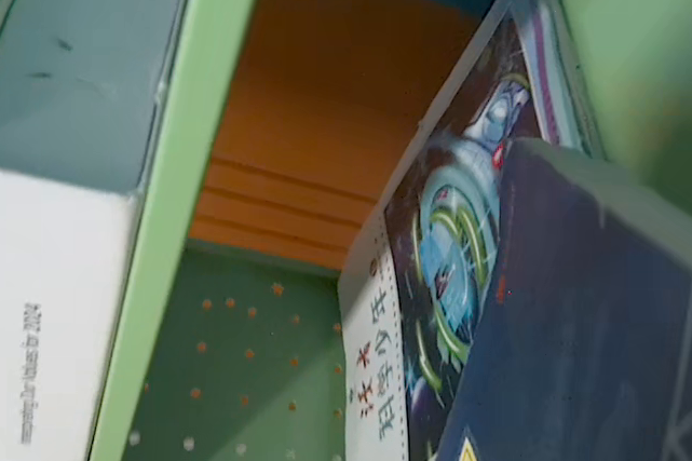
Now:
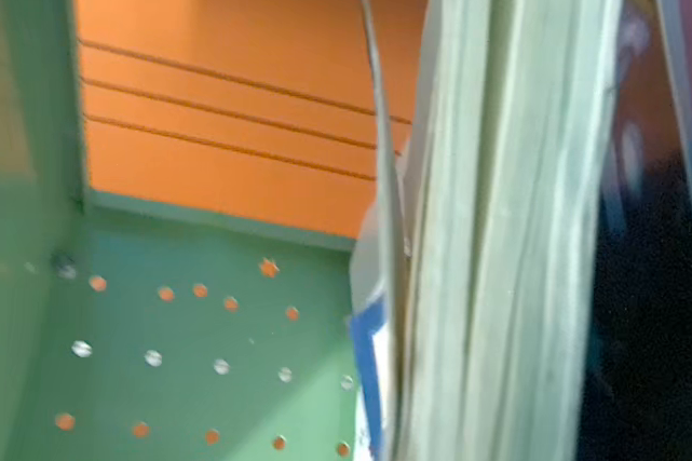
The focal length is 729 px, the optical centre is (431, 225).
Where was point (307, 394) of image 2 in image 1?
[309, 374]
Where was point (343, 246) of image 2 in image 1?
[330, 275]
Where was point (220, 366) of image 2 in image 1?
[249, 353]
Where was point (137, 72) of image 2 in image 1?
hidden
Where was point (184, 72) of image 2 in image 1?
hidden
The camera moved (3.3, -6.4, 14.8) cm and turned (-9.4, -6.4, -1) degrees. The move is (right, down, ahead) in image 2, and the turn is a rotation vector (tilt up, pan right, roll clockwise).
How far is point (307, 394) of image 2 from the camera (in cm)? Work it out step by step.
In image 1: (309, 374)
Lens distortion: small, but non-square pixels can throw off triangulation
Estimated depth ≈ 34.6 cm
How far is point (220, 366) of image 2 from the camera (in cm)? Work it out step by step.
In image 1: (249, 353)
Lens distortion: small, but non-square pixels can throw off triangulation
Estimated depth ≈ 33.7 cm
